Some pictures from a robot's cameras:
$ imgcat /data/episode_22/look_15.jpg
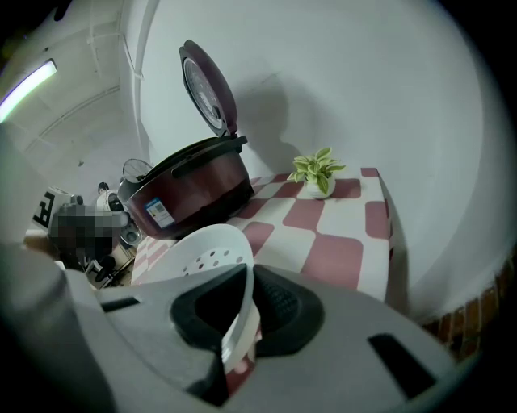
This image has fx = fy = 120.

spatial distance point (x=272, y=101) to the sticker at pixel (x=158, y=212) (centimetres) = 42.1
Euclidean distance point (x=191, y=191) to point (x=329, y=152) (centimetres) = 27.5
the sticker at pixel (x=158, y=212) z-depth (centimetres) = 22.0
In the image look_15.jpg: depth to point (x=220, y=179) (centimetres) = 25.7
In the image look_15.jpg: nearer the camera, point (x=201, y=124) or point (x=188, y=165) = point (x=188, y=165)
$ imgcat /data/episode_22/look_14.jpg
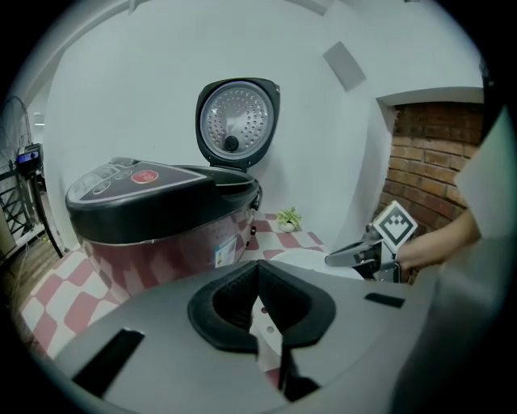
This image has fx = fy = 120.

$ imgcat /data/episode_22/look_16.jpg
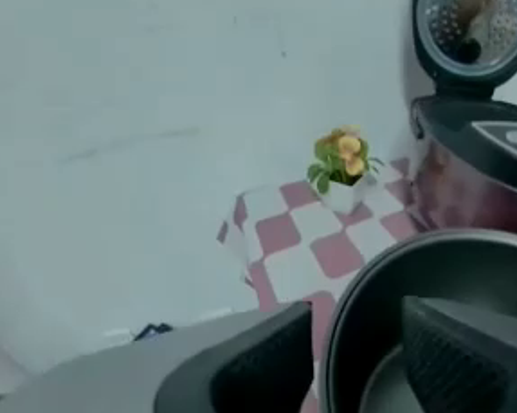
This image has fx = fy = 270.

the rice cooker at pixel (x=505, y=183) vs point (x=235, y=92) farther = point (x=235, y=92)
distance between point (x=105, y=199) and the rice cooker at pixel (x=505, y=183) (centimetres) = 61.6
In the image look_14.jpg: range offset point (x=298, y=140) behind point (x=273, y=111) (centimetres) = 21.2
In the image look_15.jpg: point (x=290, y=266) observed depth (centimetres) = 15.0
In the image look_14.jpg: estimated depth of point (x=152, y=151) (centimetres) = 38.5
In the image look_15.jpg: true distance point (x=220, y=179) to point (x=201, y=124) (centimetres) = 50.2
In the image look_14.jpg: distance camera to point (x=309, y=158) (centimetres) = 51.6
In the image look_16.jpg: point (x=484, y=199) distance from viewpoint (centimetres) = 20.6
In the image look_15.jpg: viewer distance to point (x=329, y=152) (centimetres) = 19.3
